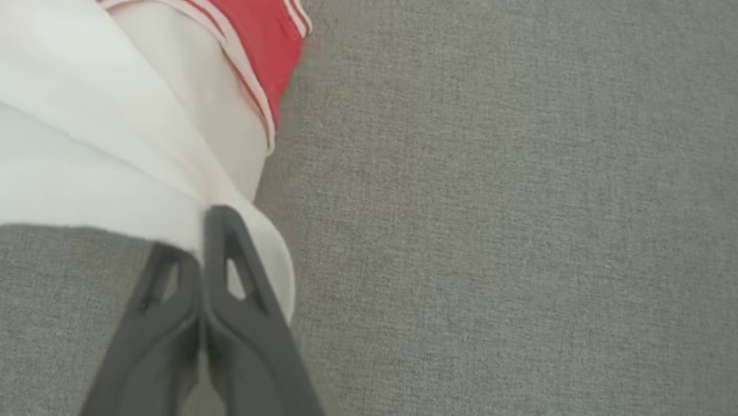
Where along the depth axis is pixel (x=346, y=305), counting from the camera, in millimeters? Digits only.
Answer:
234
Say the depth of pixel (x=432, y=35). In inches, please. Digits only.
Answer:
11.0
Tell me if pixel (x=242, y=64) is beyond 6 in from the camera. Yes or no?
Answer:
yes
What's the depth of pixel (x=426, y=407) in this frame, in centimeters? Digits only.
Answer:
23.0
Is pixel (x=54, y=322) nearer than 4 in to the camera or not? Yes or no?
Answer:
no
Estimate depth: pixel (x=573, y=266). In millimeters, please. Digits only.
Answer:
263
